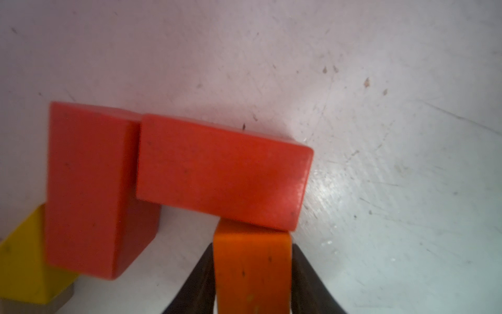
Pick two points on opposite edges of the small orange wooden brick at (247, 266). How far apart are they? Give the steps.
Actual size ≈ 2.9 cm
Edges: (214, 266), (291, 266)
Size in pixels = 291 − 214 = 77 px
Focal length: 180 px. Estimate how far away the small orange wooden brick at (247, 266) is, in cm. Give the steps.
Depth = focal length × actual size ÷ size in pixels = 180 × 2.9 ÷ 77 = 6.8 cm
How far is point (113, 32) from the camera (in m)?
0.080
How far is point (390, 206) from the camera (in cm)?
8.8
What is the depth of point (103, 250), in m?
0.065
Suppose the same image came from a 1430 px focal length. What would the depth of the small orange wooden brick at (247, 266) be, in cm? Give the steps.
Depth = focal length × actual size ÷ size in pixels = 1430 × 2.9 ÷ 77 = 53.9 cm
